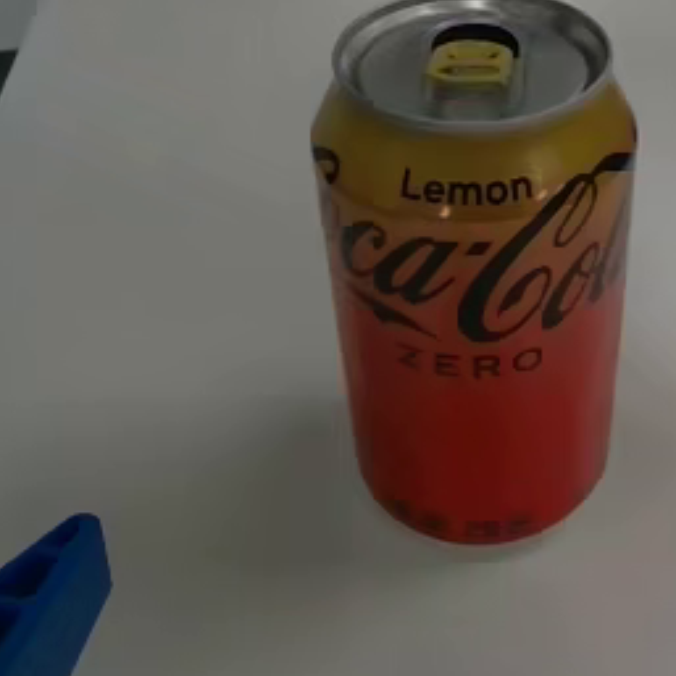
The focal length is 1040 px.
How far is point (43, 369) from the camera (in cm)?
29.5
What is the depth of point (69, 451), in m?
0.272
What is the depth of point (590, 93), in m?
0.189
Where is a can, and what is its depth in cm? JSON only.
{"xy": [474, 201], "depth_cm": 18.3}
